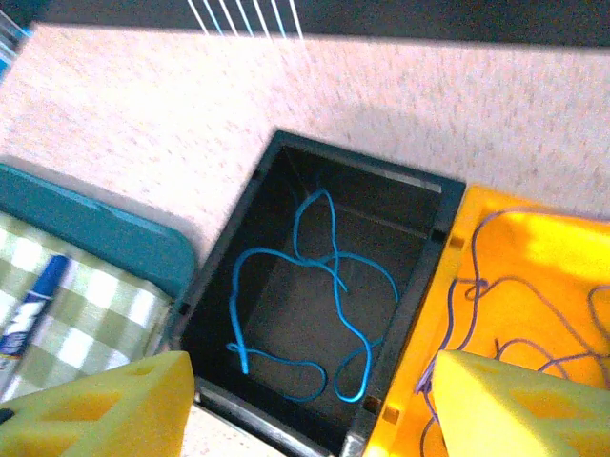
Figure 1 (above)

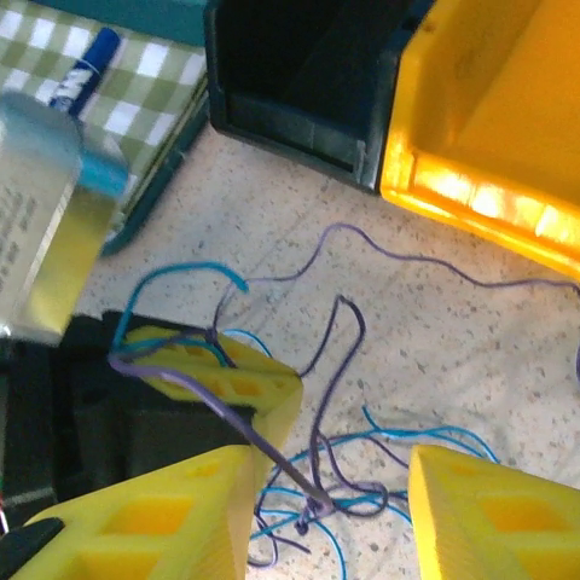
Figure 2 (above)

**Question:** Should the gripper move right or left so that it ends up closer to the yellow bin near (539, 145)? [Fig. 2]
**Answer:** right

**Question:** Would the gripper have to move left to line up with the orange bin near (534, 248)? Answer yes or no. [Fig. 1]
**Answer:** no

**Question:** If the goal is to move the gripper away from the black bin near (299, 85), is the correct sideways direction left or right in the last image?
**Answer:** right

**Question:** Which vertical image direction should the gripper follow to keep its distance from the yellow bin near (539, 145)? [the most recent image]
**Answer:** down

